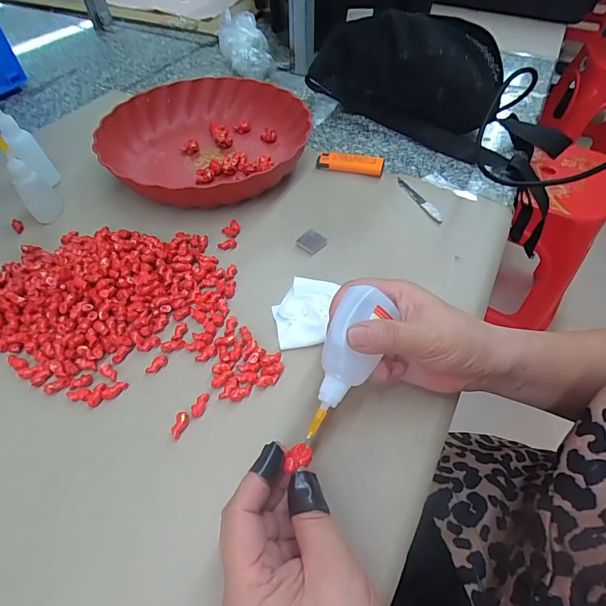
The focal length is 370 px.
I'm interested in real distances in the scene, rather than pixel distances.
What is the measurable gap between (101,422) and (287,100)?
17.25 inches

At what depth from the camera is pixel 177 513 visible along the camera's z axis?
0.784 ft

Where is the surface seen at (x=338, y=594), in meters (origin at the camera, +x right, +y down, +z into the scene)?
(0.015, 0.128, 0.163)

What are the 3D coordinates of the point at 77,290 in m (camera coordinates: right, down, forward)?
(-0.192, -0.011, 0.319)

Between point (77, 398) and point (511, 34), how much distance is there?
1053 millimetres

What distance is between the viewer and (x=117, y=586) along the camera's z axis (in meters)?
0.215

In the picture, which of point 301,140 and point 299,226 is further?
point 301,140

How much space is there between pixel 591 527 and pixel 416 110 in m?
0.460

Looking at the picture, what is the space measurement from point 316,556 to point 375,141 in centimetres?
48.2

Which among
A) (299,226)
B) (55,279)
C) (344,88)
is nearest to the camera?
(55,279)

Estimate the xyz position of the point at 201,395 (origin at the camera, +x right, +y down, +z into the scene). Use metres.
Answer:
(-0.077, 0.070, 0.283)

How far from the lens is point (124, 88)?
620 millimetres

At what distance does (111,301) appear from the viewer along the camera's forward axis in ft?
1.056

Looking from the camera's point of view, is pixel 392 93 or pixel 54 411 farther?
pixel 392 93

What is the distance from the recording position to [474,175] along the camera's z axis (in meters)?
0.455

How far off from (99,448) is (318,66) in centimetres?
52.7

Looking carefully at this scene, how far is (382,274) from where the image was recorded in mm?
373

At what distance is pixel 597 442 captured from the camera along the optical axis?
0.217m

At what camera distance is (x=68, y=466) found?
259 millimetres

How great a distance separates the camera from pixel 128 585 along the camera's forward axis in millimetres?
215

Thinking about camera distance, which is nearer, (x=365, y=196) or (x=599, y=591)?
(x=599, y=591)

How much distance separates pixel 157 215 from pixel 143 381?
206mm

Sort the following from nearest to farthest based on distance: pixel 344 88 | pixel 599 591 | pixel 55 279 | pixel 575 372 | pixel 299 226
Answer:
pixel 599 591, pixel 575 372, pixel 55 279, pixel 299 226, pixel 344 88
